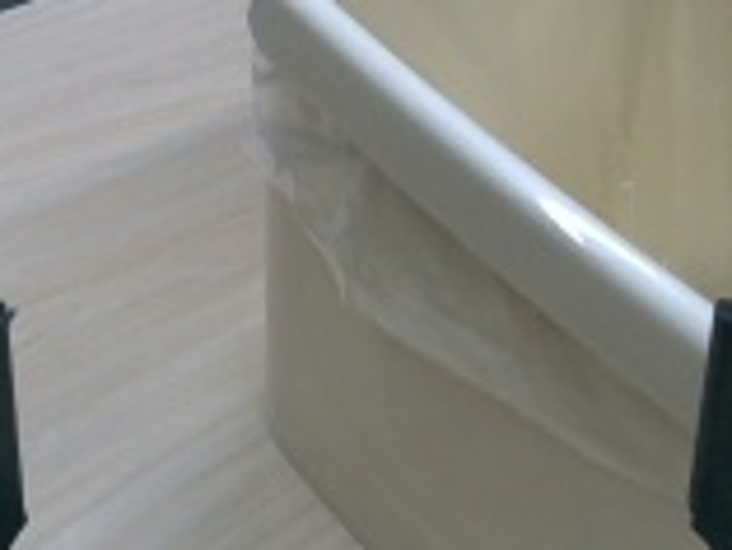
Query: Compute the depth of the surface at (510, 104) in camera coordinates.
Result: 297 mm
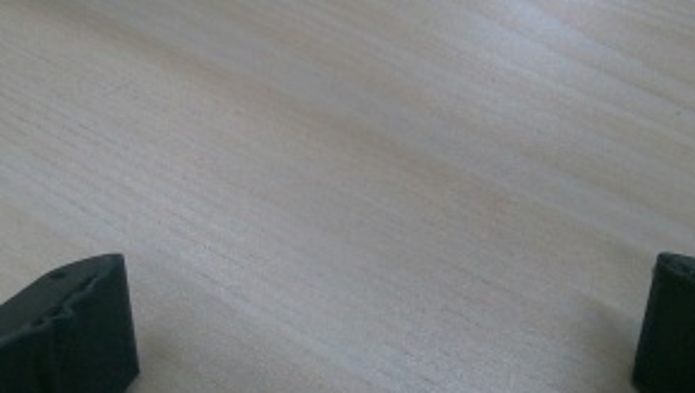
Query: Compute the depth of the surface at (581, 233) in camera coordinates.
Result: 117 mm
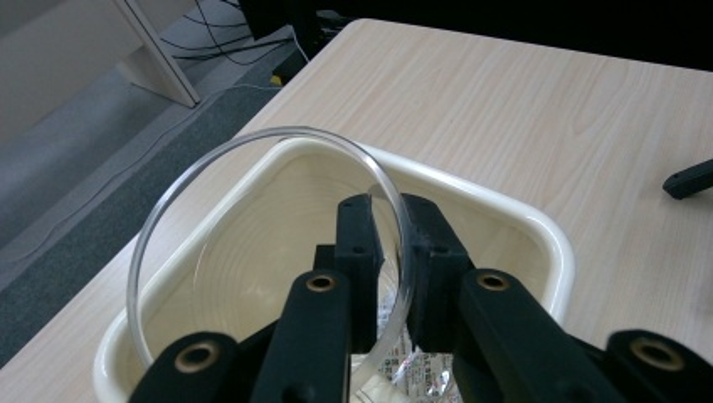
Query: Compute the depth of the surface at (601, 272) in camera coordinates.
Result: 278 mm
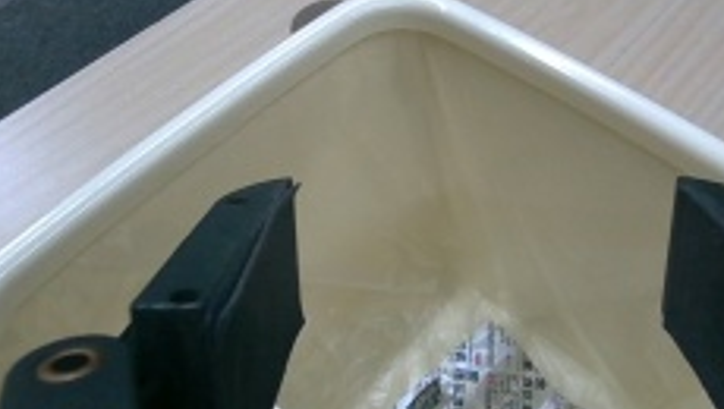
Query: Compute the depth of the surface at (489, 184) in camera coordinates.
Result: 236 mm
